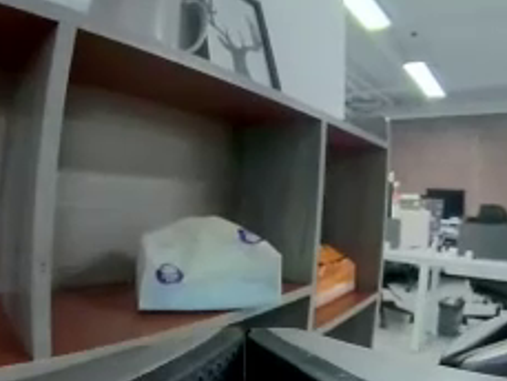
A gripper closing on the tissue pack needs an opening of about 0.09 metres.
